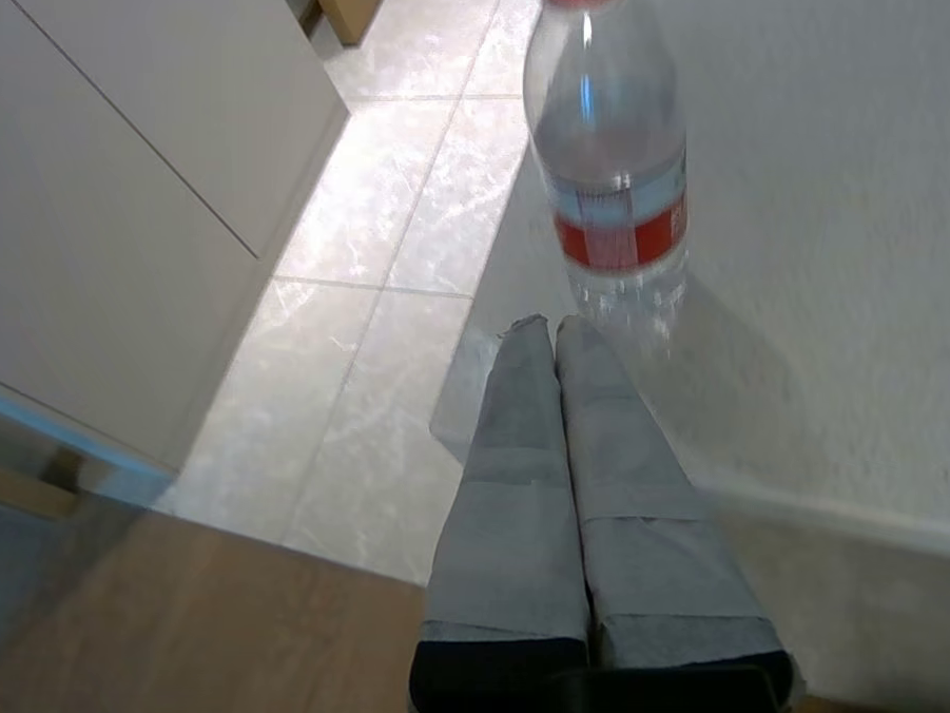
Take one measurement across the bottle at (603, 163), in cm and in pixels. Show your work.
Physical span ≈ 6.1 cm
Edges: (541, 165), (685, 162)
Span in pixels = sqrt((685 - 541)^2 + (165 - 162)^2) = 144 px
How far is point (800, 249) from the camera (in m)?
0.388
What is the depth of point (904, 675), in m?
1.036
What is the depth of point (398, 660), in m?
1.252
